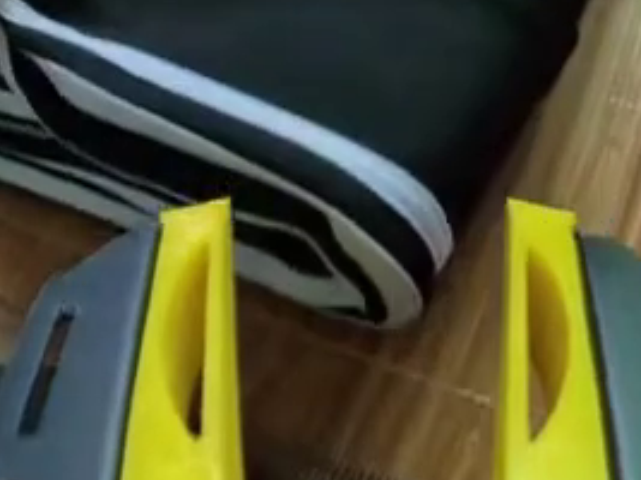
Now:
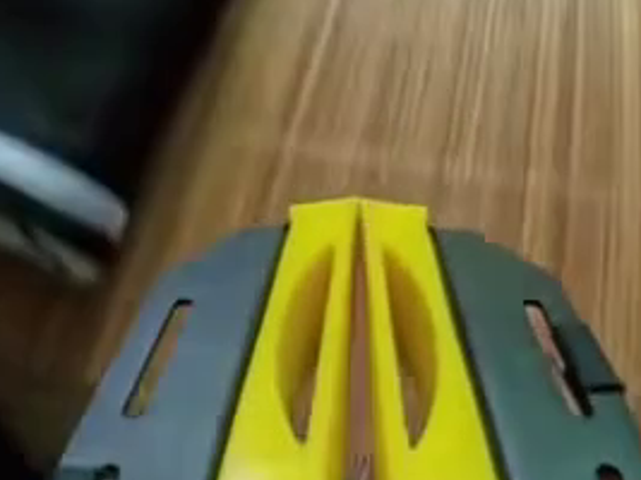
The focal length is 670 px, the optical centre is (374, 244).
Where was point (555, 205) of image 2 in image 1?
out of view
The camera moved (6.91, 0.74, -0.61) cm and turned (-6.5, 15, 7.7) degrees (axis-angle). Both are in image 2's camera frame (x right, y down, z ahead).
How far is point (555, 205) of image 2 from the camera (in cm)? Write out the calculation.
In image 1: out of view, so can't triangulate
Estimated depth ≈ 27.5 cm
